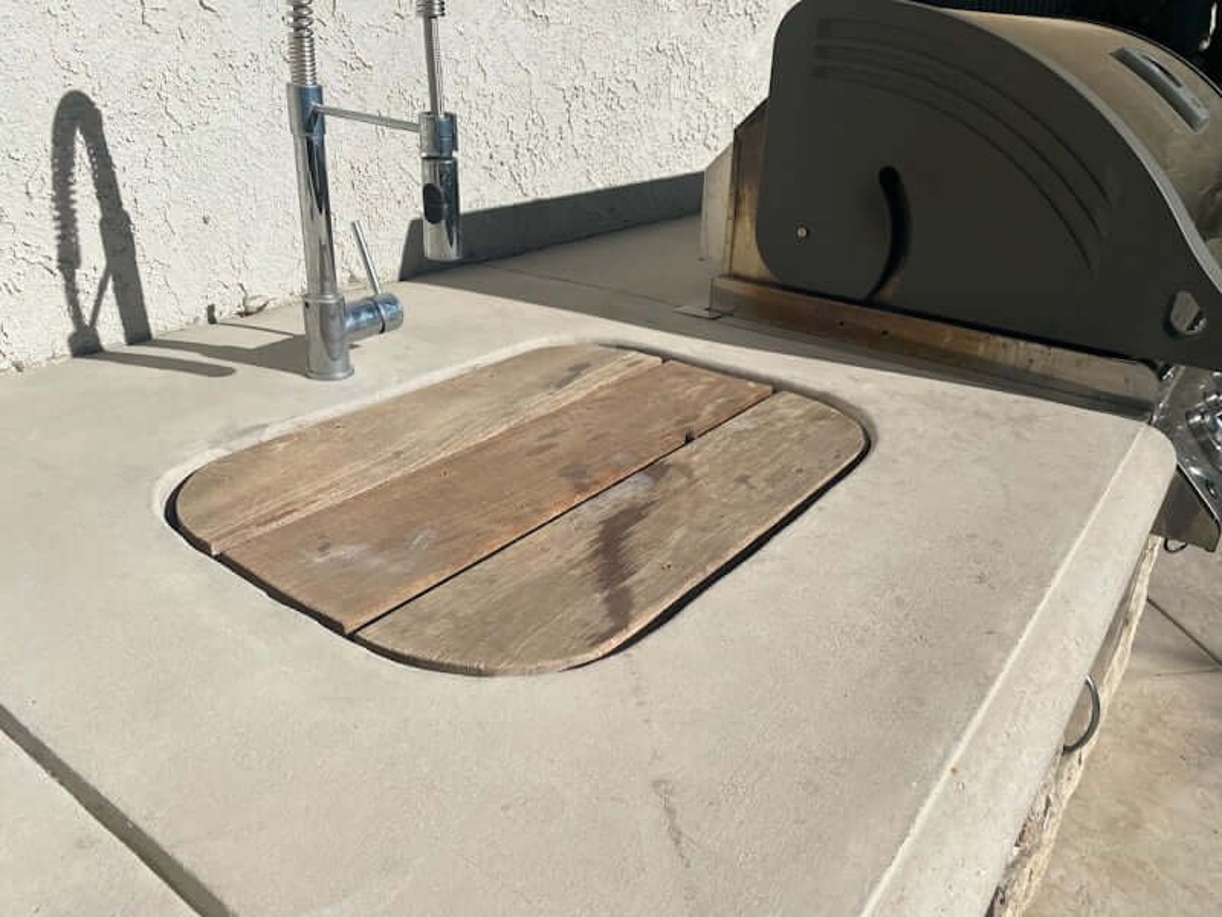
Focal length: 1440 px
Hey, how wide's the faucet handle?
1.0 cm
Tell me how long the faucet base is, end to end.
7.6 cm
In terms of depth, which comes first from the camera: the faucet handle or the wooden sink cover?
the wooden sink cover
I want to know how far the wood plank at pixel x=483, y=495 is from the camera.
107.9 cm
